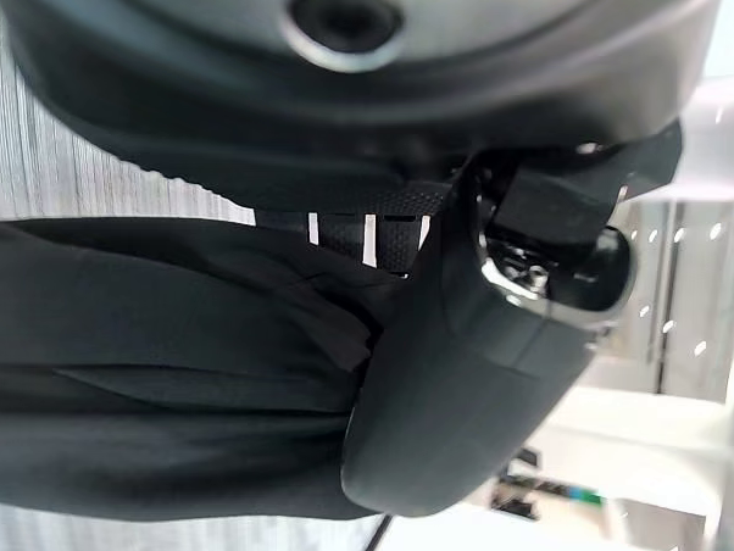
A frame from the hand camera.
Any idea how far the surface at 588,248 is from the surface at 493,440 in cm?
approx 4.4 centimeters

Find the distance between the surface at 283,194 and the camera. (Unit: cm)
About 8.5 centimeters.

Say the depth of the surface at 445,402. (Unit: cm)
The camera is 7.5 centimeters from the surface at 445,402.

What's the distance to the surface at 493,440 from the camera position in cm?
The surface at 493,440 sits about 7.8 centimeters away.

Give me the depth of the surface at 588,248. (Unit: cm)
The depth is 6.5 centimeters.

